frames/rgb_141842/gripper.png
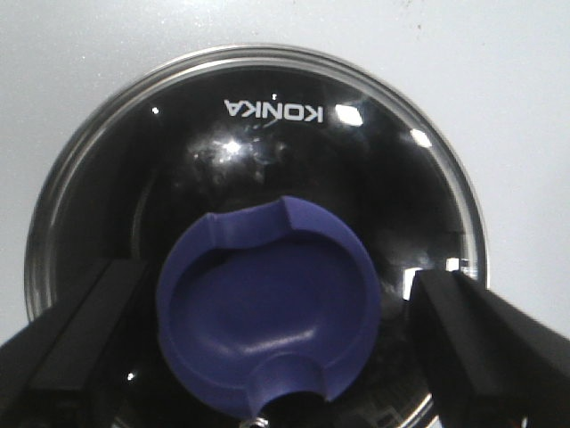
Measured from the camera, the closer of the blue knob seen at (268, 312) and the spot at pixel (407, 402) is the blue knob seen at (268, 312).
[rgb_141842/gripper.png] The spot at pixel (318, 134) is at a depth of 163 mm.
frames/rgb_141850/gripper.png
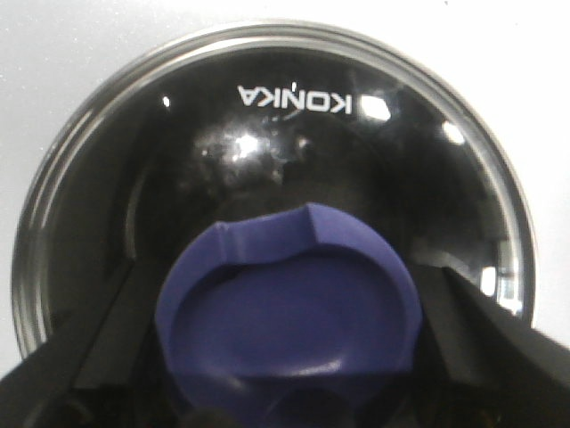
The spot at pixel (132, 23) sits 229 mm from the camera.
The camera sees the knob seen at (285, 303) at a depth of 91 mm.
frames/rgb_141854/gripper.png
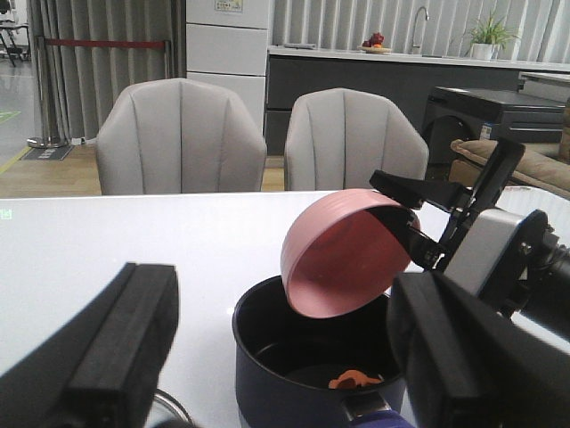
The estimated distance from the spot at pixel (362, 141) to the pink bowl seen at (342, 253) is 1066 mm.
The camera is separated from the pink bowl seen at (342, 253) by 419 mm.
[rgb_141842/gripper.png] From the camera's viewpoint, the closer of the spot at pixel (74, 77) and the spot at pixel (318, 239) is the spot at pixel (318, 239).
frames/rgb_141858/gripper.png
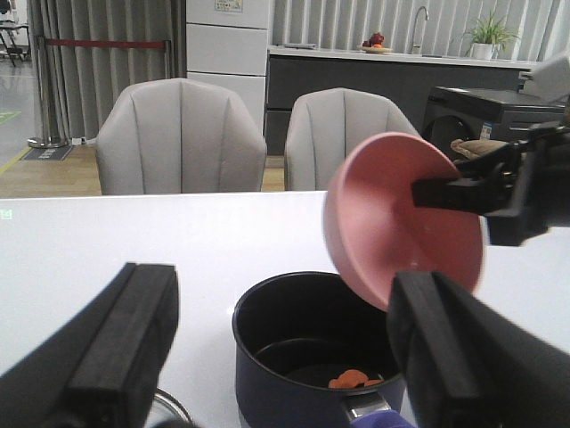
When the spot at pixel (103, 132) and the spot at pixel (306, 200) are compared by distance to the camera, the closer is the spot at pixel (306, 200).
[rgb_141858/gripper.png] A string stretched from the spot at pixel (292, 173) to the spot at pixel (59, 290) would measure 827 mm.
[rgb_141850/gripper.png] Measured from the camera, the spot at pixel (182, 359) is 88 mm away.
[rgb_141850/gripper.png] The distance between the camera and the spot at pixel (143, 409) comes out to 81 mm.
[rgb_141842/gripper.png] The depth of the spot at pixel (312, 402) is 156 mm.
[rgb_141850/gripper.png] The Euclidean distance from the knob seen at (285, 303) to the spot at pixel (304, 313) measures 4 mm.
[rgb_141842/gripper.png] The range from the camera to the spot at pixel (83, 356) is 77 mm.
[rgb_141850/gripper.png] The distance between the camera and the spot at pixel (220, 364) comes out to 89 mm.
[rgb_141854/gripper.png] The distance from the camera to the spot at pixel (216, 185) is 1357 mm.
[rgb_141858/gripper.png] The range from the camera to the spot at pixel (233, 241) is 726 mm.
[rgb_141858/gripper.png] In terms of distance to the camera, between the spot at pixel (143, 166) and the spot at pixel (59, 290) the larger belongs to the spot at pixel (143, 166).
